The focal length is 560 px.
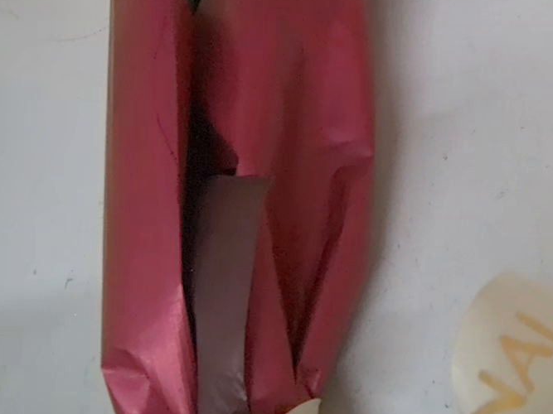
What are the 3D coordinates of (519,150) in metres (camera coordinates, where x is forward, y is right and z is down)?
(0.215, 0.098, -0.022)

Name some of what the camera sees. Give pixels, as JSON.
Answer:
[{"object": "ribbon", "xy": [527, 366]}]

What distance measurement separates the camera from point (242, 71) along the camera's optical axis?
0.228 m

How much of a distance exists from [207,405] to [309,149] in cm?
9.3

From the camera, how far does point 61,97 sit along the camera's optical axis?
1.415 ft

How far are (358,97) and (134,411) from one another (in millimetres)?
134

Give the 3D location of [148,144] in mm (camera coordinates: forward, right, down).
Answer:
(229, -41, -21)

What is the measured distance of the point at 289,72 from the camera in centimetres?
23.0

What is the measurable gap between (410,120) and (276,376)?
4.78 inches

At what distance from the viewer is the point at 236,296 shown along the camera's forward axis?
0.643 ft

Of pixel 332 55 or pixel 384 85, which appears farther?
pixel 384 85

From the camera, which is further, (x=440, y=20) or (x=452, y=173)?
(x=440, y=20)

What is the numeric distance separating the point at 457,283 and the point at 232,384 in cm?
8.6

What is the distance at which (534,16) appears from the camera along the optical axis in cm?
23.2

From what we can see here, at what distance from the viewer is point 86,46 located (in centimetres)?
43.9

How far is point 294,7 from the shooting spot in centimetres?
23.9

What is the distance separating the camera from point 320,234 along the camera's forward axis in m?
0.228
